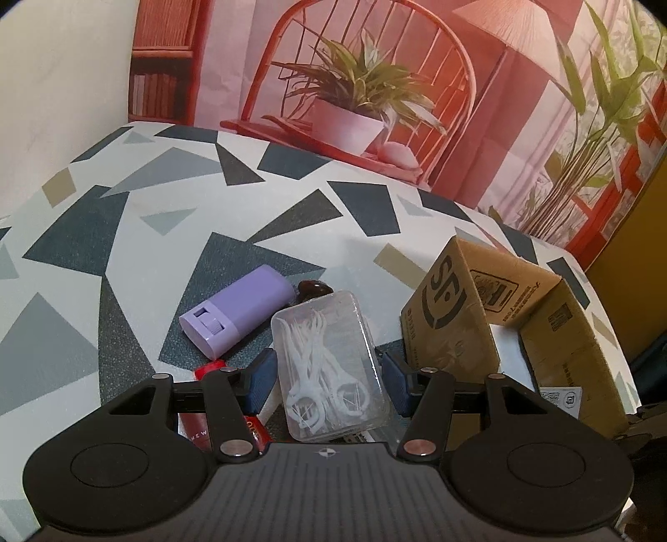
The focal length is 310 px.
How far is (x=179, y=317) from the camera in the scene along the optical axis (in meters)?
0.194

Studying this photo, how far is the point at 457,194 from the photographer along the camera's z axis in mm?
585

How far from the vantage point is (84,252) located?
0.712 feet

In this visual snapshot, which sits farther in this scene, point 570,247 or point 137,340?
point 570,247

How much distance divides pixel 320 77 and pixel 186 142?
0.259 m

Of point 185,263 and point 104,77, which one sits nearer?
point 185,263

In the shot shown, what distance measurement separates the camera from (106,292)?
0.202 meters

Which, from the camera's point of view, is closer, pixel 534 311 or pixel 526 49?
pixel 534 311

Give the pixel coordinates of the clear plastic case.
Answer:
[332, 367]

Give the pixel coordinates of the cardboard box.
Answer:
(492, 334)

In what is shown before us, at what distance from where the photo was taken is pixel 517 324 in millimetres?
271

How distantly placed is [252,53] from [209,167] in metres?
0.279

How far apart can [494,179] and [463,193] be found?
73 mm

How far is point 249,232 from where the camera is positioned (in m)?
0.299

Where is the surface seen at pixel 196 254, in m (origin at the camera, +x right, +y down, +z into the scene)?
(-0.117, -0.023, 0.259)

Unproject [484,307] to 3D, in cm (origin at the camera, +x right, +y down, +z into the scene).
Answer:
(14.1, 2.4, 25.7)

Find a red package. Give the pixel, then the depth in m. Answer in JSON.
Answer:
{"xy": [196, 430], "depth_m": 0.141}

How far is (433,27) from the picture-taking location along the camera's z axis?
1.202 feet

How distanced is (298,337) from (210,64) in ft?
1.891

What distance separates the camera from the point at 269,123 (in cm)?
54.6

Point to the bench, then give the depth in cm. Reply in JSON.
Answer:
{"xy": [125, 234], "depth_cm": 24.7}

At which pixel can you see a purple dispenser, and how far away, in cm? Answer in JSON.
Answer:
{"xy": [238, 317], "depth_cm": 20.4}
